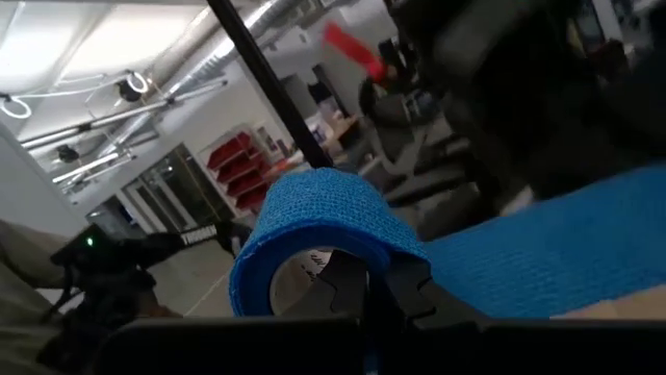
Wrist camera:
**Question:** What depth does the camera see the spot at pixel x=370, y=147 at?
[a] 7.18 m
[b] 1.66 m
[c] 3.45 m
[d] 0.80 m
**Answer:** c

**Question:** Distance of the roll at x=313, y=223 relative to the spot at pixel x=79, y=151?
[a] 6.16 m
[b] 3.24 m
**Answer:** a

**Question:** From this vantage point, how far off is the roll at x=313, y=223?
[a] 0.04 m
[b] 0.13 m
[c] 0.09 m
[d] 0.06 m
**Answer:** c

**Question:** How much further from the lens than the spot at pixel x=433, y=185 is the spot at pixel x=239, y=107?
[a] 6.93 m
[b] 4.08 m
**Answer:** b

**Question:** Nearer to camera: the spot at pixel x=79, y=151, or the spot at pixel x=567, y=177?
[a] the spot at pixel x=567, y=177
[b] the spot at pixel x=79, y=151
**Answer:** a

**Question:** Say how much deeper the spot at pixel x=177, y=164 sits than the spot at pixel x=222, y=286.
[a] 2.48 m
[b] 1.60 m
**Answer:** b

